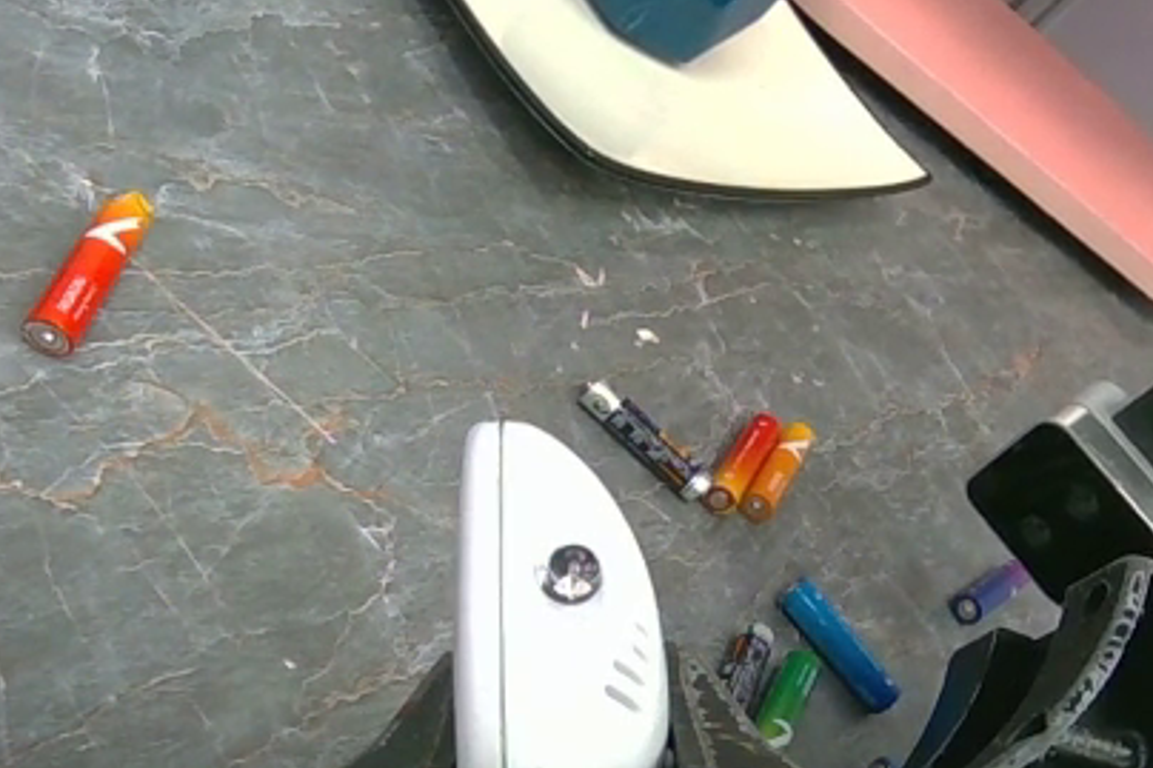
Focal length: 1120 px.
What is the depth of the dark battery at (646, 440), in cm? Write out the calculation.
Real size ~ 4.3 cm
Endpoints: (585, 387), (703, 490)
Size in pixels = sqrt((703 - 585)**2 + (490 - 387)**2) = 157 px
Distance = focal length * real size / size in pixels = 1120 * 4.3 / 157 = 30.7 cm
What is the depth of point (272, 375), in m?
0.25
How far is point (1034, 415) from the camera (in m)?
0.47
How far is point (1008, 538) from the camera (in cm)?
27.9
